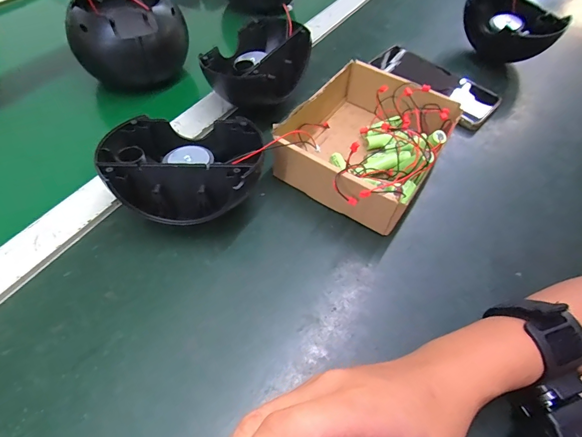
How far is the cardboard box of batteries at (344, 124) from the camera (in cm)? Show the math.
Opposite edges: (272, 126), (408, 205)
Actual span ≈ 16.2 cm
Apparent span = √((408 - 272)² + (205 - 126)²) = 157 px
Focal length ≈ 360 px
Distance from the camera = focal length · actual span / apparent span = 360 · 16.2 / 157 = 37.1 cm
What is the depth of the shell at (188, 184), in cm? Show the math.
Opposite edges: (93, 160), (263, 162)
Actual span ≈ 15.2 cm
Apparent span = √((263 - 93)² + (162 - 160)²) = 170 px
Distance from the camera = focal length · actual span / apparent span = 360 · 15.2 / 170 = 32.2 cm
